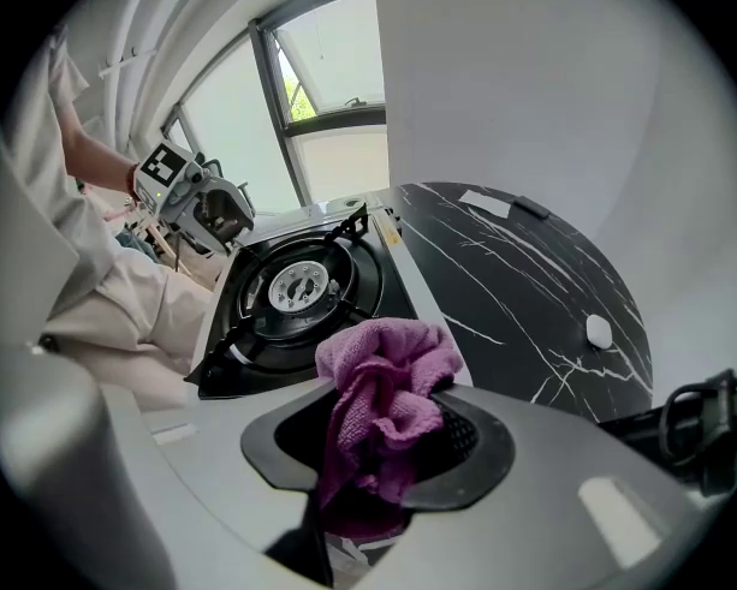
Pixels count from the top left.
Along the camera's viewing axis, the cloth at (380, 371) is 3.3 inches out.
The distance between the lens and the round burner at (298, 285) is 7.7 inches.
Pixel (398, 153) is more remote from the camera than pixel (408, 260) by 18.3 inches.
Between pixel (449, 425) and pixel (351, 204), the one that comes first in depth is pixel (449, 425).
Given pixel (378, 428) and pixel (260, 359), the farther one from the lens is pixel (260, 359).
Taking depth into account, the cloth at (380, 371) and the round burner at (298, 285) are 5.8 inches apart.
